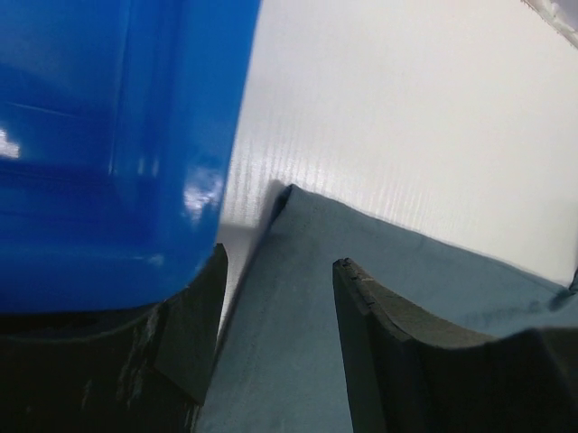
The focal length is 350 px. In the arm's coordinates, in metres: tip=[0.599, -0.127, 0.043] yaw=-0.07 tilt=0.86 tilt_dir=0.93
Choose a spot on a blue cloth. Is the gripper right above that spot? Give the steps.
Blue cloth: pixel (280, 376)
Spot straight below the gripper: (260, 257)
Gap right in the image ≈ 0.011 m
Gap up in the image ≈ -0.066 m
Image right, in the arm's axes = (cos(yaw), sin(yaw)) = (cos(-0.07), sin(-0.07)) = (0.998, -0.070)
Image up, in the arm's axes = (-sin(yaw), cos(yaw)) = (0.070, 0.998)
Move = gap right × image right + gap up × image up = 0.011 × (0.998, -0.070) + (-0.066) × (0.070, 0.998) = (0.006, -0.067) m
Target = tip + move = (0.599, -0.127) + (0.006, -0.067) = (0.605, -0.194) m
Length of the move = √(0.006² + (-0.067)²) = 0.067 m
Lined up (within 0.02 m)? 0.067 ≥ 0.02, so no
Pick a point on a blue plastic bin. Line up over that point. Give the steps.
Blue plastic bin: pixel (121, 90)
Spot straight below the gripper: (260, 257)
Gap right in the image ≈ -0.052 m
Gap up in the image ≈ 0.068 m
Image right, in the arm's axes = (cos(yaw), sin(yaw)) = (cos(-0.07), sin(-0.07)) = (0.998, -0.070)
Image up, in the arm's axes = (-sin(yaw), cos(yaw)) = (0.070, 0.998)
Move = gap right × image right + gap up × image up = -0.052 × (0.998, -0.070) + 0.068 × (0.070, 0.998) = (-0.047, 0.072) m
Target = tip + move = (0.599, -0.127) + (-0.047, 0.072) = (0.552, -0.055) m
Length of the move = √((-0.047)² + 0.072²) = 0.086 m
Lined up already (within 0.02 m)? 0.086 ≥ 0.02, so no
